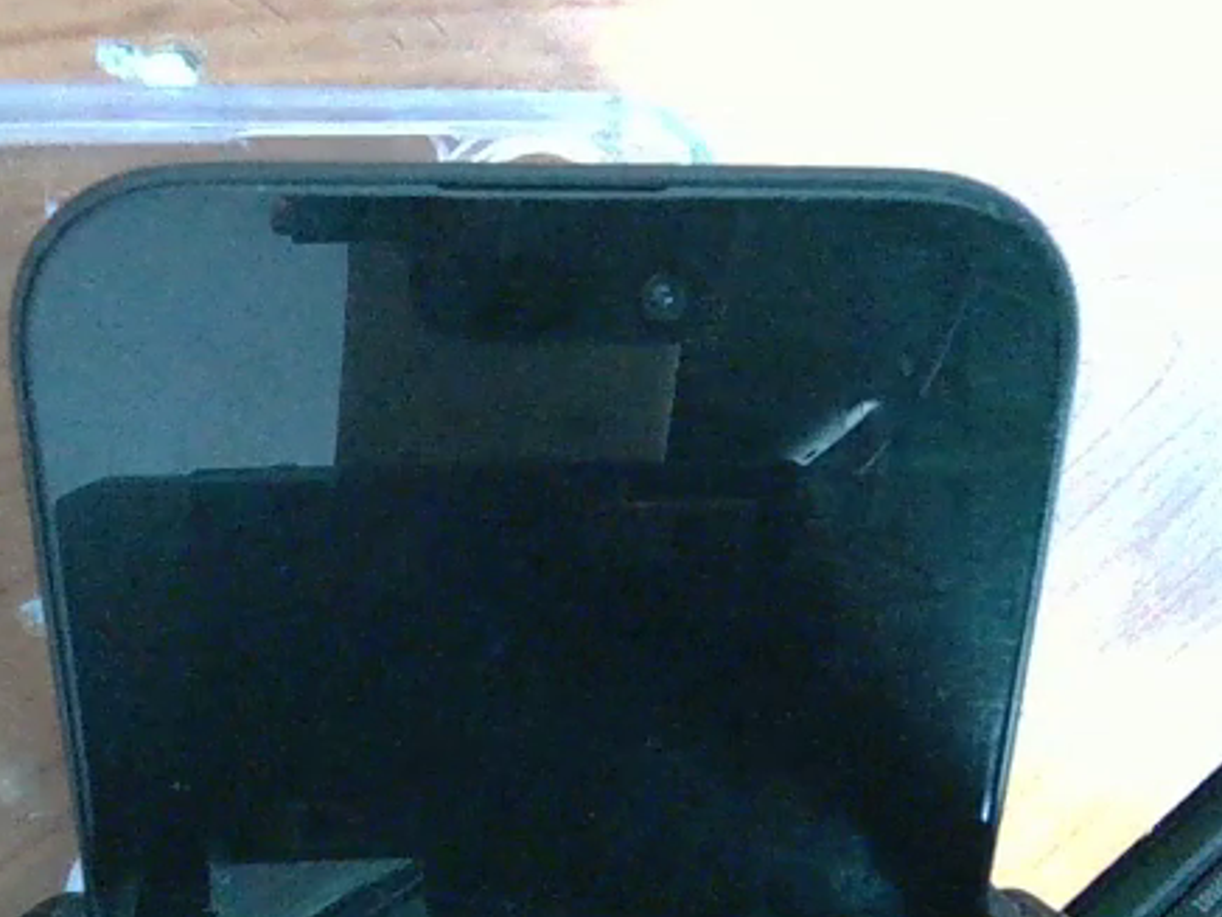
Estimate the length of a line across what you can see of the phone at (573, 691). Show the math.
Actual size ≈ 7.0 cm
Opposite edges: (59, 694), (1014, 690)
Size in pixels = √((1014 − 59)² + (694 − 690)²) = 955 px
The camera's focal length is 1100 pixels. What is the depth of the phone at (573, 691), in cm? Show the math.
Depth = focal length × actual size / size in pixels = 1100 × 7.0 / 955 = 8.1 cm
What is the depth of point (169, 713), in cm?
7.9
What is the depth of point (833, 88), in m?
0.120
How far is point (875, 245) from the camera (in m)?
0.071
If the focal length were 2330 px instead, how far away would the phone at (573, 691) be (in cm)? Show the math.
Depth = focal length × actual size / size in pixels = 2330 × 7.0 / 955 = 17.1 cm
